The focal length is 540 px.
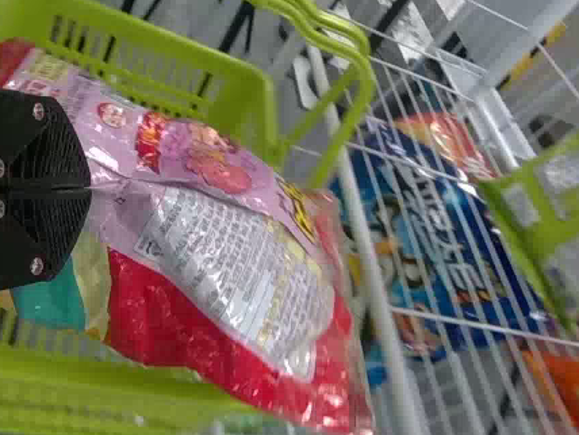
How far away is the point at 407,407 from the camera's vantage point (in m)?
0.32

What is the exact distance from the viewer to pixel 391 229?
22.25 inches

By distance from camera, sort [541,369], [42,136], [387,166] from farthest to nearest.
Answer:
[387,166], [541,369], [42,136]

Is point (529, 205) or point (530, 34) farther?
point (530, 34)

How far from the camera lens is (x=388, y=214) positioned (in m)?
0.58

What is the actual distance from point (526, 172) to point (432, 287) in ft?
0.45

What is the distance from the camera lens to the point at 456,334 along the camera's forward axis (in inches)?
19.56

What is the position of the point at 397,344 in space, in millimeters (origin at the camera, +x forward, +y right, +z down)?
(342, 67, 80)

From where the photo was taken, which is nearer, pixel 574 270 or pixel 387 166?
pixel 574 270

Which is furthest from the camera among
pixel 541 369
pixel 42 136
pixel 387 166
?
pixel 387 166

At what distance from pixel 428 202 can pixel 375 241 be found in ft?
0.23

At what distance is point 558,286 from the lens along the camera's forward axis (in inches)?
17.86

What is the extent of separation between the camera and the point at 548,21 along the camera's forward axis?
59.4cm

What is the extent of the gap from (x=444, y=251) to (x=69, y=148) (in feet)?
1.44

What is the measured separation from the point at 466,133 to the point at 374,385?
0.30m

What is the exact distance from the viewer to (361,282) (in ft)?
1.88

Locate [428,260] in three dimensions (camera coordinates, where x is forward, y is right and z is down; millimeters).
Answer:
(535, 136, 42)

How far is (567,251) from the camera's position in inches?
17.49

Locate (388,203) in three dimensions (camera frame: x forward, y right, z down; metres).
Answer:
(0.580, 0.107, -0.015)

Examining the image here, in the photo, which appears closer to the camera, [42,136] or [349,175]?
[42,136]

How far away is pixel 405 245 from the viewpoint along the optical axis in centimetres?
55.2

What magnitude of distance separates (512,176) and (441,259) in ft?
0.33

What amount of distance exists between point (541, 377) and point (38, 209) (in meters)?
0.39
